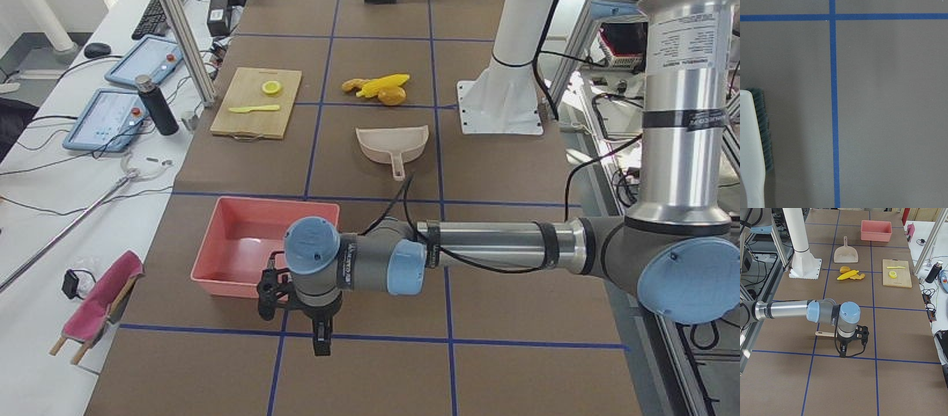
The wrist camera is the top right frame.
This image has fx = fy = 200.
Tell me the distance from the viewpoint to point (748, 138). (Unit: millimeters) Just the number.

297

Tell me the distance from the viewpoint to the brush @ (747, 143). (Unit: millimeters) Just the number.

298

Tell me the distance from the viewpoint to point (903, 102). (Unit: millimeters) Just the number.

348

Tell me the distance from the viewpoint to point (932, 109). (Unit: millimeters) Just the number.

350

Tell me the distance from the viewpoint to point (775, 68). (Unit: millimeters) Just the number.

335

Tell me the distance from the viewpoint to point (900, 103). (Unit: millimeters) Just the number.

347

